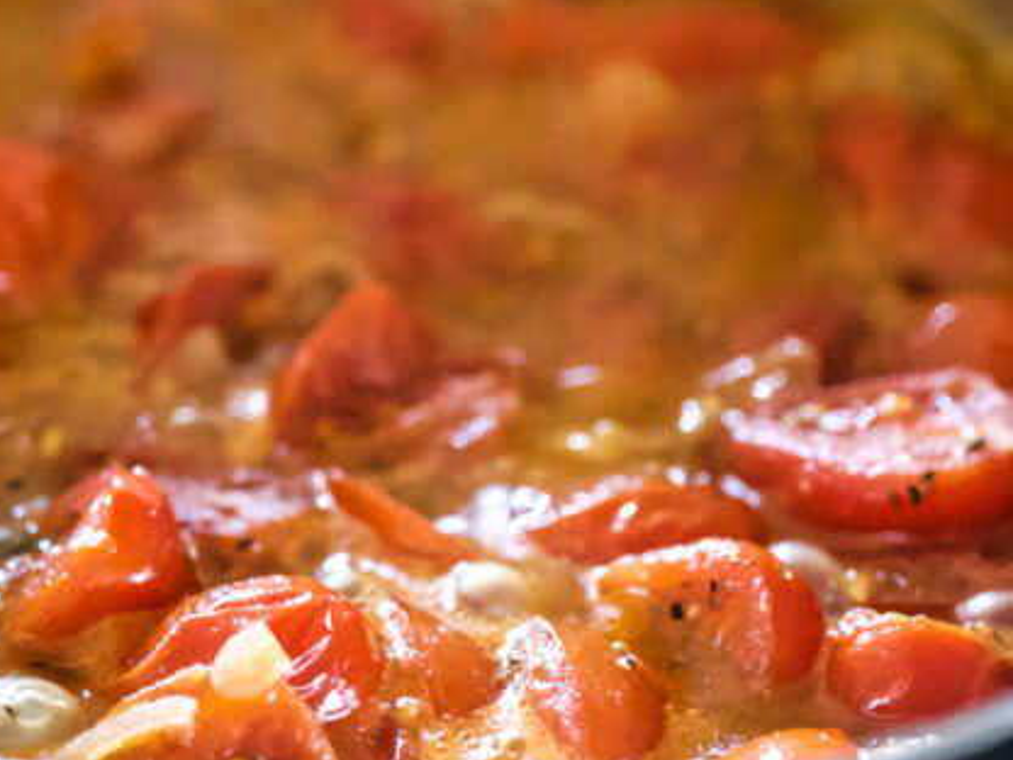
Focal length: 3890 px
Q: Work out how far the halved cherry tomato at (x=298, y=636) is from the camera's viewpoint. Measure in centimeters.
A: 48 cm
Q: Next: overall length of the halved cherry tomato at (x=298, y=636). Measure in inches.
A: 1 in
